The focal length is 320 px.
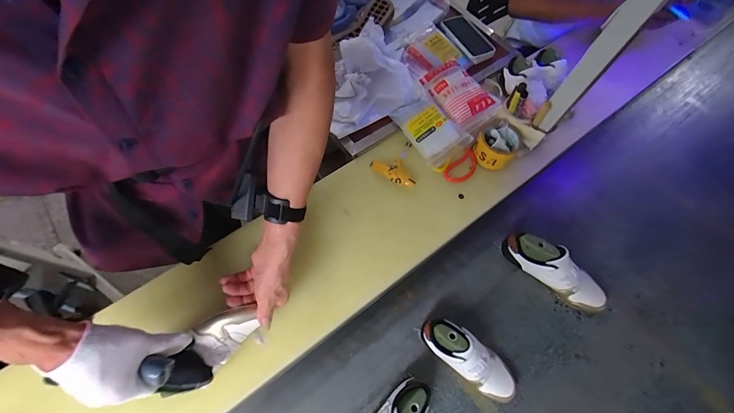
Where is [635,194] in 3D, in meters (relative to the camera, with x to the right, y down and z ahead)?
(0.615, -0.026, 0.728)

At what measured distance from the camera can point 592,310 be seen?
63.1 cm

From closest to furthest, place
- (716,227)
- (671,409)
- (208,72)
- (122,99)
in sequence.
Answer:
1. (122,99)
2. (208,72)
3. (671,409)
4. (716,227)

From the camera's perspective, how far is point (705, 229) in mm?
754

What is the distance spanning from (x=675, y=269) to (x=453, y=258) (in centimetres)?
57.5

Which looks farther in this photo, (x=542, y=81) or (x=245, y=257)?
(x=542, y=81)

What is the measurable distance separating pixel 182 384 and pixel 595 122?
37.50 inches

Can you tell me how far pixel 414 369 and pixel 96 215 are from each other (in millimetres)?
554

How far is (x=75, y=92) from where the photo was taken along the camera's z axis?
7.75 inches

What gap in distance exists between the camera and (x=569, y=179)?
2.658 feet

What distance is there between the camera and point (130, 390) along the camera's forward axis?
35.2 centimetres

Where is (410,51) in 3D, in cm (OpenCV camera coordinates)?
(11.0, -39.3, 80.5)

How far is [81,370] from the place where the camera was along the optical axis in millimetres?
327

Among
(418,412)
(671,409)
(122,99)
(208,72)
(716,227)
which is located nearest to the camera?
(122,99)

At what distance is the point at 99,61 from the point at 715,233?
44.83 inches

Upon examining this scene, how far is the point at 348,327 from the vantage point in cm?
61.3

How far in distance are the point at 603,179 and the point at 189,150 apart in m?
0.866

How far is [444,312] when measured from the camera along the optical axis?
0.641 metres

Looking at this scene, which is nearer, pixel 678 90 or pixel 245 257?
pixel 245 257

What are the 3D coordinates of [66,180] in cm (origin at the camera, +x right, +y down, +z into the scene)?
(-27.3, -2.3, 28.8)

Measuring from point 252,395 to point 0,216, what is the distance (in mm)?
1521

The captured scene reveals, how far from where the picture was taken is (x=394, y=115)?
713 mm
